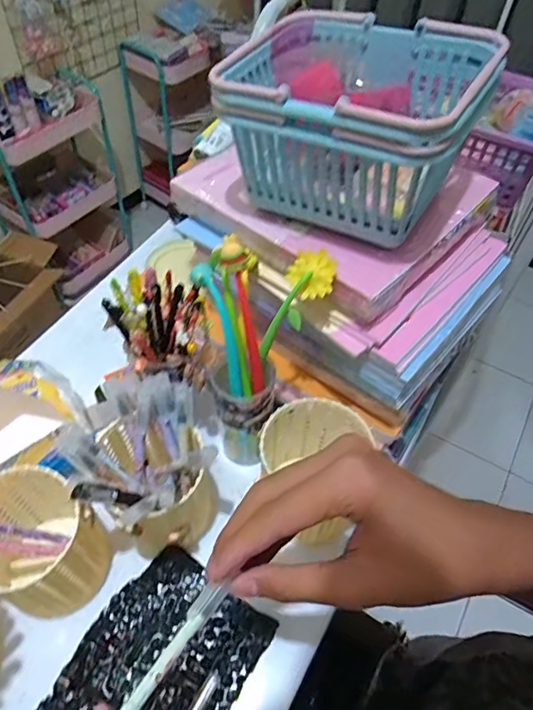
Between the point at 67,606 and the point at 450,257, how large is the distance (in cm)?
43.7

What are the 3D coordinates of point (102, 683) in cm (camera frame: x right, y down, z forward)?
(-11.9, 24.0, 35.4)

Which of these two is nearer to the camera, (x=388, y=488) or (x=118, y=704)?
(x=388, y=488)

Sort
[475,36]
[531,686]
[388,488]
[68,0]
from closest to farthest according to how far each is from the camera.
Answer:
[388,488]
[475,36]
[531,686]
[68,0]

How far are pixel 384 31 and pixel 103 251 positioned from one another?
1799 millimetres

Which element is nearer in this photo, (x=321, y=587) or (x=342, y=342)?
(x=321, y=587)

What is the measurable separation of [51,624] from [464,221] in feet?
1.446

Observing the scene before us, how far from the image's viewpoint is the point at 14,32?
1.546 metres

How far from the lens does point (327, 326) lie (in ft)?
1.243

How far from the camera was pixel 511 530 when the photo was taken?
28.3 centimetres

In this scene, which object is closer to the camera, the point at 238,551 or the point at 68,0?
the point at 238,551

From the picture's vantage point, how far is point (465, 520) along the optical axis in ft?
0.866

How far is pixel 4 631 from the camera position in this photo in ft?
1.212

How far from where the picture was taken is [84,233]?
1887 mm

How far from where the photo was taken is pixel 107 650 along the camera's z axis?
36.9 cm

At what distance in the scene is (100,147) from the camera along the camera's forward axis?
191.4 centimetres

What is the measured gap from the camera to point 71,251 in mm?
1893

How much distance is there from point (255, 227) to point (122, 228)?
5.879 feet

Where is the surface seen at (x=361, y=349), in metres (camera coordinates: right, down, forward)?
(0.067, -0.003, 0.366)

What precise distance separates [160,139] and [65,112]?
52.9 cm

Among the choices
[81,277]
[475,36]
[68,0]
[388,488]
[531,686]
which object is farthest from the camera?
[81,277]

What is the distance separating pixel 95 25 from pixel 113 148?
0.395 m

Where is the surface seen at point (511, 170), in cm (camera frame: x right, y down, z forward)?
(21.8, -16.4, 47.1)
